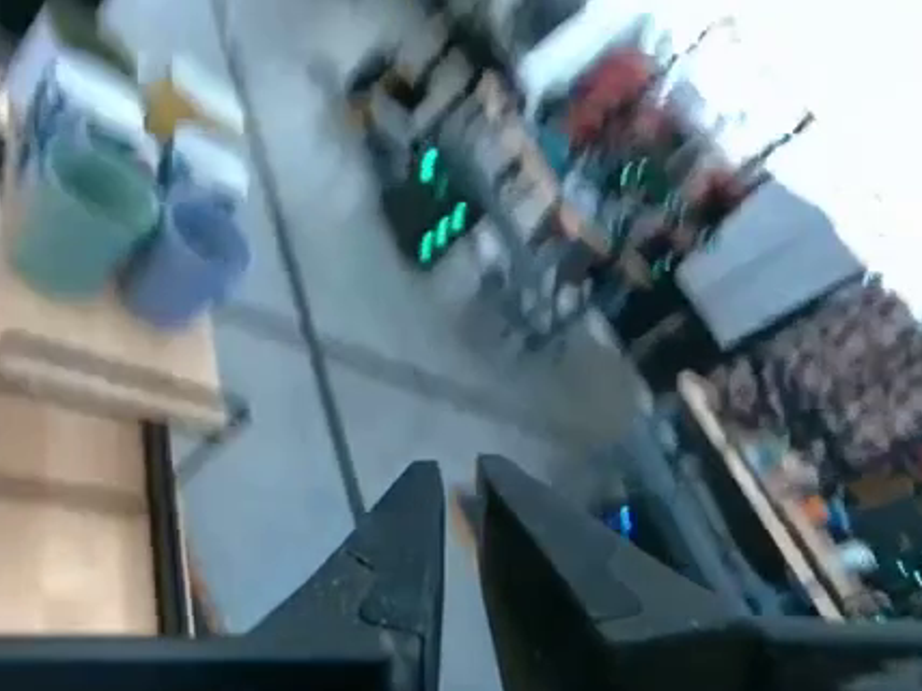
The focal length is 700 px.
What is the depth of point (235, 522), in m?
1.877
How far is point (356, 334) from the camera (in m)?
2.885
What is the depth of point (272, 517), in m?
1.983
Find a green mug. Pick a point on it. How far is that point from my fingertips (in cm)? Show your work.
Where the fingertips would meet: pixel (443, 498), depth ~ 10.9 cm
Green mug: pixel (89, 218), depth ~ 51.1 cm
Ahead = object depth - fingertip depth = 51.1 - 10.9 = 40.2 cm
Right of the fingertips ~ -22.0 cm
Down from the fingertips ~ -13.6 cm
Total distance = sqrt(ahead**2 + right**2 + down**2) = sqrt(40.2**2 + (-22.0)**2 + (-13.6)**2) = 47.8 cm
